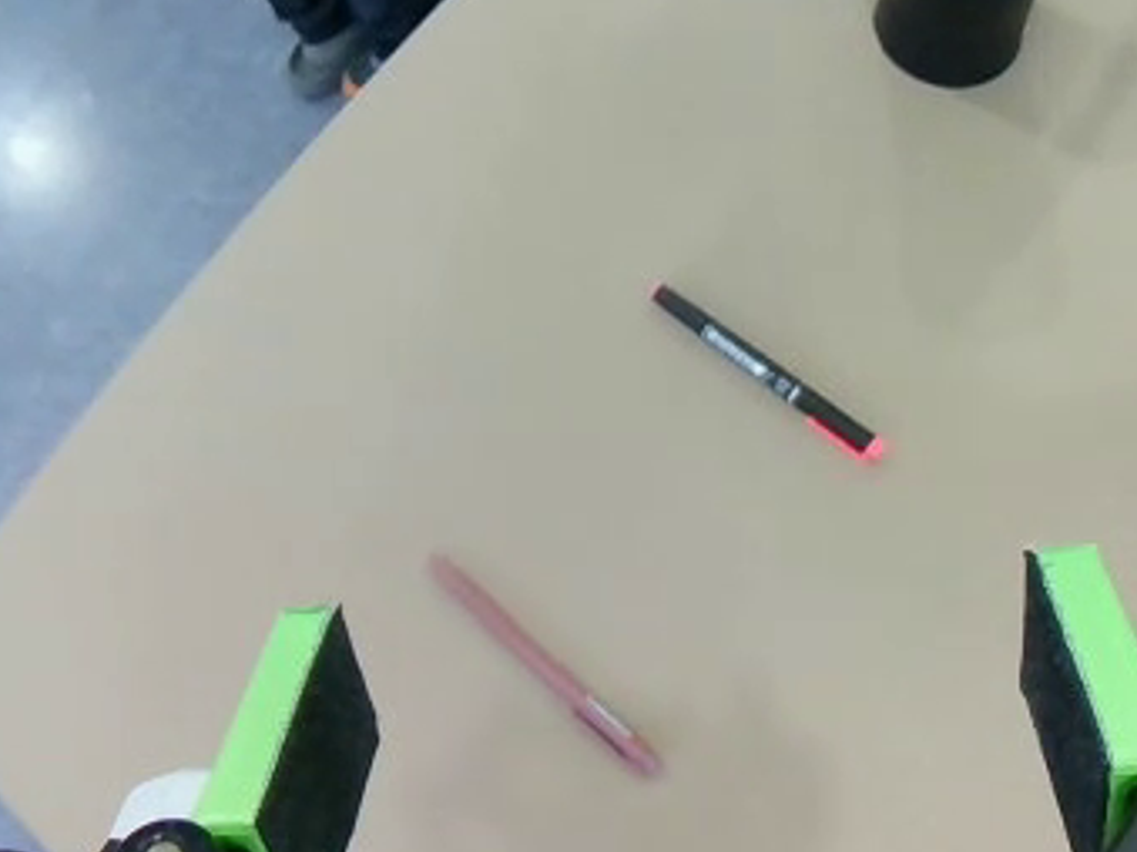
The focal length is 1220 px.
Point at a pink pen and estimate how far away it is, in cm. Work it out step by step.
Pixel: (581, 699)
Opposite edges: (431, 561), (659, 774)
Apparent size = sqrt((659 - 431)^2 + (774 - 561)^2) = 312 px
Physical size: about 14.4 cm
Depth = focal length * physical size / apparent size = 1220 * 14.4 / 312 = 56.3 cm
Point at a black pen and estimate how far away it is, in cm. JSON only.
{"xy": [813, 404], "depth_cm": 56.8}
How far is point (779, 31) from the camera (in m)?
0.656
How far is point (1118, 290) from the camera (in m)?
0.591
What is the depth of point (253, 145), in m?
1.729
